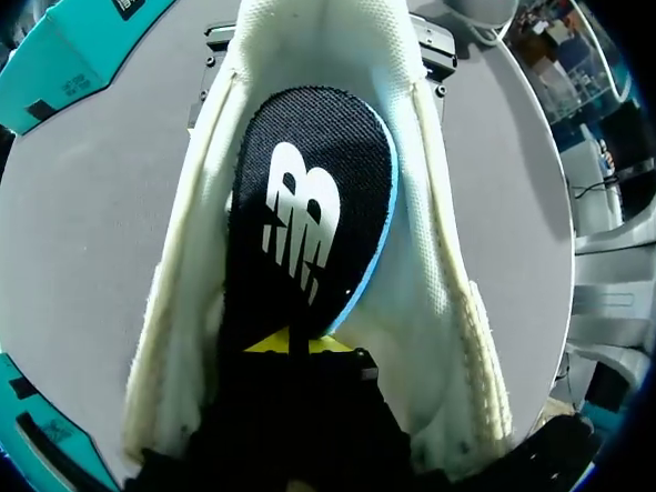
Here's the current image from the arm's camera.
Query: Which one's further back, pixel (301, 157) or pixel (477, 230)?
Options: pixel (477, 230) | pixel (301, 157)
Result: pixel (477, 230)
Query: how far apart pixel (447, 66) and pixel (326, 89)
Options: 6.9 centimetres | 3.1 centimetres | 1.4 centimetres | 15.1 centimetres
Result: 6.9 centimetres
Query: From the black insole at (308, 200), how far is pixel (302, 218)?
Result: 0.7 centimetres
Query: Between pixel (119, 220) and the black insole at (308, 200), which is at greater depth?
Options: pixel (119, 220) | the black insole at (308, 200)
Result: pixel (119, 220)
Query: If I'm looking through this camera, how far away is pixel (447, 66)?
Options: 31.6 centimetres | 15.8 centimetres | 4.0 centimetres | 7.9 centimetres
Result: 7.9 centimetres
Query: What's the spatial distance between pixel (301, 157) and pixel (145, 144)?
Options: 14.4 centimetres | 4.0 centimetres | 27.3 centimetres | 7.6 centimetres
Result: 14.4 centimetres
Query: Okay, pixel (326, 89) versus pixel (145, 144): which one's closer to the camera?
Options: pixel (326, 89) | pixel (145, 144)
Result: pixel (326, 89)
